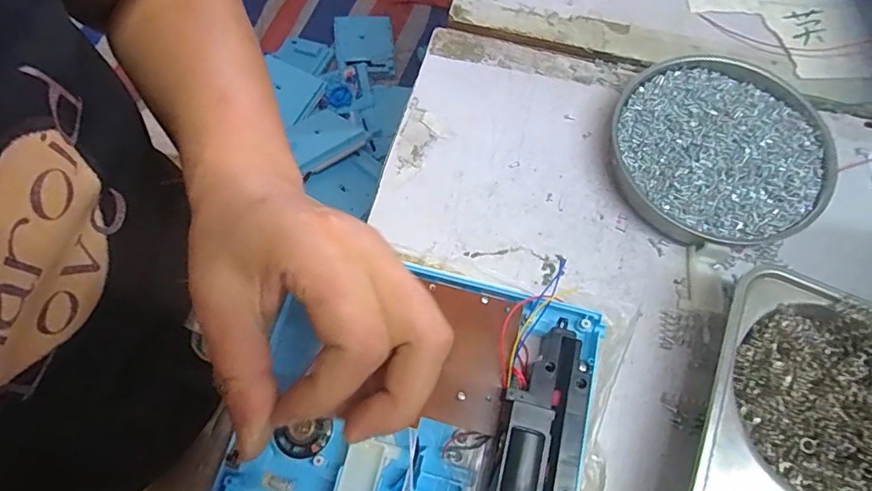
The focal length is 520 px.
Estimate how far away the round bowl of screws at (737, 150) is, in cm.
34.0
